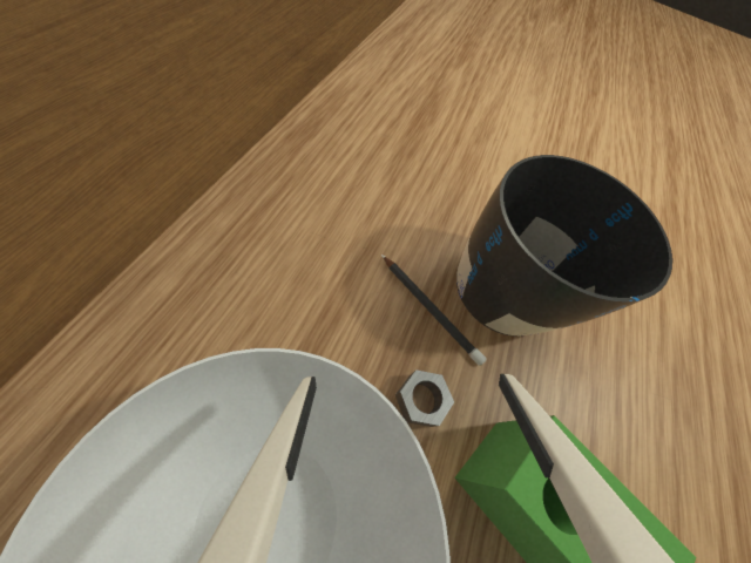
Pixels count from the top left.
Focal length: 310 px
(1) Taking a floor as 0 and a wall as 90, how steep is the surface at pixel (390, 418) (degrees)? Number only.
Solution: 84
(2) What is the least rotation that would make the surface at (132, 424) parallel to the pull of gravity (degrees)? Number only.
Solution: 10
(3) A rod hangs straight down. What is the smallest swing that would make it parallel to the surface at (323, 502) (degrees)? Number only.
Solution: 90
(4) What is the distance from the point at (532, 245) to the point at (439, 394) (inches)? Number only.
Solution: 6.5
